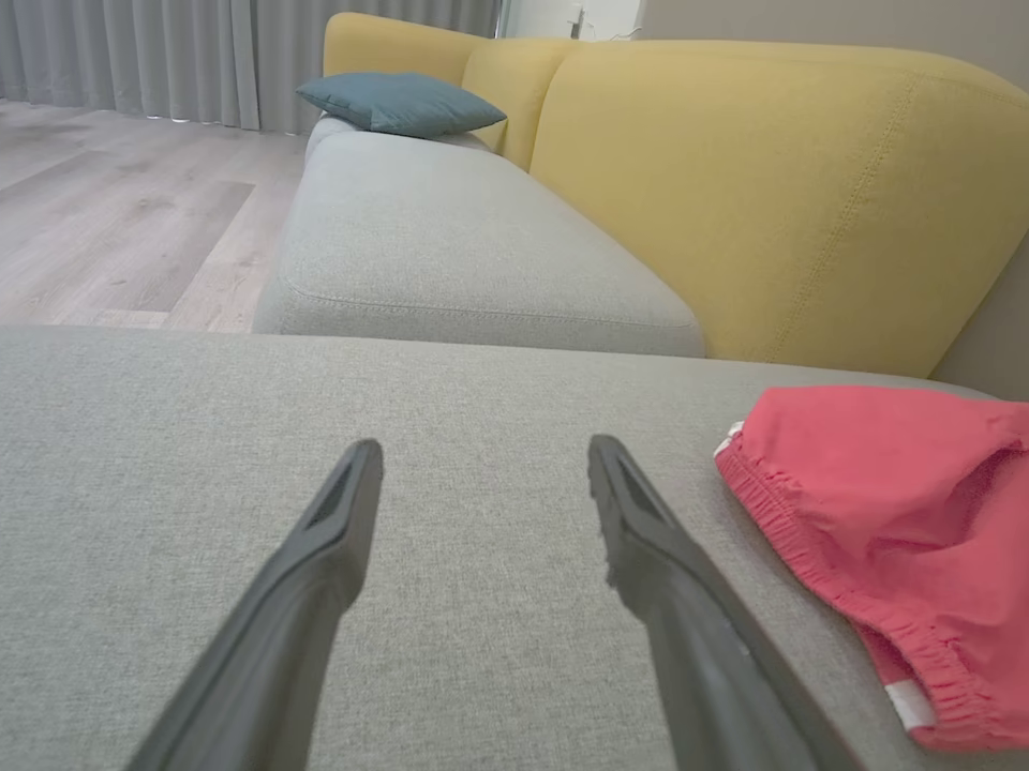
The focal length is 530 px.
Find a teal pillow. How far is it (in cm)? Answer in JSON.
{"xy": [401, 102], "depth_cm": 147.3}
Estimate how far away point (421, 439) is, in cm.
29.5
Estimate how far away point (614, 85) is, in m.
1.045
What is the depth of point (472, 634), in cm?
20.2
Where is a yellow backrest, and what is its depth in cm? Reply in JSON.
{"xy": [760, 182], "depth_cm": 65.5}
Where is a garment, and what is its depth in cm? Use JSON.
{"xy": [953, 535], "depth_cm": 23.4}
